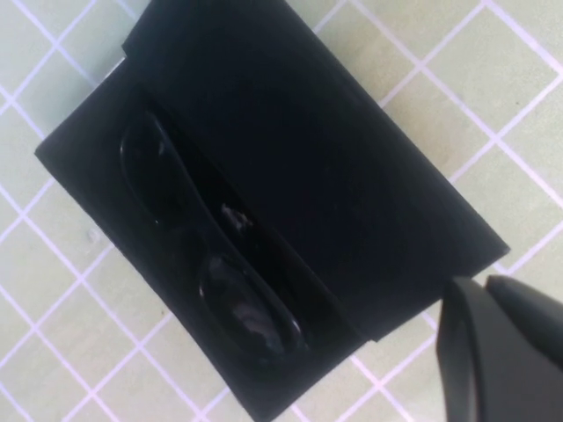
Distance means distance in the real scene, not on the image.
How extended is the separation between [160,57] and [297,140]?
7.3 cm

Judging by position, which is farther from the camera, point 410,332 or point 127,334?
point 127,334

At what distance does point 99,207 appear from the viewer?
0.256 meters

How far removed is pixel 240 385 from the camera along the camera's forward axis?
24.8 cm

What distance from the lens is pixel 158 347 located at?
290 millimetres

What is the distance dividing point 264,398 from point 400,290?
8.1 cm

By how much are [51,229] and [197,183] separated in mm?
107

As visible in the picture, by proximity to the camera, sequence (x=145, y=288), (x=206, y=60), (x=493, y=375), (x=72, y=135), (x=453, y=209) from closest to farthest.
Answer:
(x=493, y=375) → (x=453, y=209) → (x=206, y=60) → (x=72, y=135) → (x=145, y=288)

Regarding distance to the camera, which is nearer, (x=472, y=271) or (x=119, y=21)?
(x=472, y=271)

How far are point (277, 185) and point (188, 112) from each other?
5.2 centimetres

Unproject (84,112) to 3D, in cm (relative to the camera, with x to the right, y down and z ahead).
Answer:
(-9.2, -5.2, 25.4)

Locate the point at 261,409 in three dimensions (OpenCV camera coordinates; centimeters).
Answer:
(-0.8, 8.6, 24.5)

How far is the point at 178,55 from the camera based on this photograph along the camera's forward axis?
236 mm

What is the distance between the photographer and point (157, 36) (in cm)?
23.7

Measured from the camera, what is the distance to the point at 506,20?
0.832ft

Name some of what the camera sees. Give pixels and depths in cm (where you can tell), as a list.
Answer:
- case [351,176]: 22.0 cm
- glasses [211,264]

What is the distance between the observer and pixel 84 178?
0.841 ft

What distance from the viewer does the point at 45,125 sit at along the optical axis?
0.303 m
